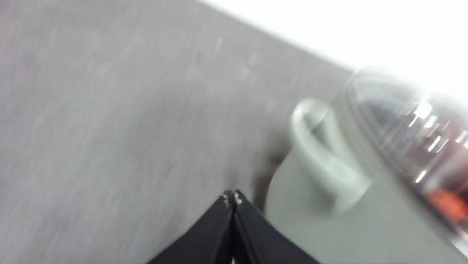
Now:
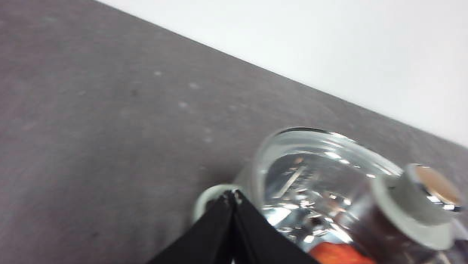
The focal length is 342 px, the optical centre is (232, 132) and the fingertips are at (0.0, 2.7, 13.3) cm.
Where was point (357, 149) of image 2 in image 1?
[449, 99]
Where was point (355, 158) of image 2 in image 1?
[447, 112]
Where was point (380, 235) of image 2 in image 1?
out of view
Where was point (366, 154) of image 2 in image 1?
[457, 106]
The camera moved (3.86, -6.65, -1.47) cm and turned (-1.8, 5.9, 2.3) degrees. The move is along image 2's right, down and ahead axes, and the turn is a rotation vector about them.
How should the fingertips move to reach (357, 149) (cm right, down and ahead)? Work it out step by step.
In image 1: (449, 99)
Lens distortion: small
Corrected for the turn = (449, 99) rotated by (1.8, -5.9, -2.3) degrees = (402, 83)
Parallax in y = 83 - 149 = -66 px
Pixels from centre = 83 - 132 = -49 px
Depth = (focal length * move down - pixels from centre * move ahead) / parallax = (342 * (-6.65) - (-49) * (-1.47)) / (-66) = (-2274.3 - 72.03) / (-66) = -2346.33 / (-66) = 35.6 cm
Right of the camera = (x - centre x) * depth / focal length = (357 - 232) * 35.6 / 342 = 13.0 cm
Down from the camera = (y - centre y) * depth / focal length = (149 - 132) * 35.6 / 342 = 1.8 cm
From the fingertips = (right, down, depth) - fingertips = (13.0, 1.8, 35.6) - (0.0, 2.7, 13.3) = (13.0, -0.9, 22.3) cm
Between the fingers? no
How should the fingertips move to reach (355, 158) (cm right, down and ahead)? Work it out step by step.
In image 1: (447, 112)
Lens distortion: small
Corrected for the turn = (447, 112) rotated by (1.8, -5.9, -2.3) degrees = (400, 95)
Parallax in y = 95 - 158 = -63 px
Pixels from centre = 95 - 132 = -37 px
Depth = (focal length * move down - pixels from centre * move ahead) / parallax = (342 * (-6.65) - (-37) * (-1.47)) / (-63) = (-2274.3 - 54.39) / (-63) = -2328.69 / (-63) = 37.0 cm
Right of the camera = (x - centre x) * depth / focal length = (355 - 232) * 37.0 / 342 = 13.3 cm
Down from the camera = (y - centre y) * depth / focal length = (158 - 132) * 37.0 / 342 = 2.8 cm
From the fingertips = (right, down, depth) - fingertips = (13.3, 2.8, 37.0) - (0.0, 2.7, 13.3) = (13.3, 0.1, 23.7) cm
Between the fingers? no
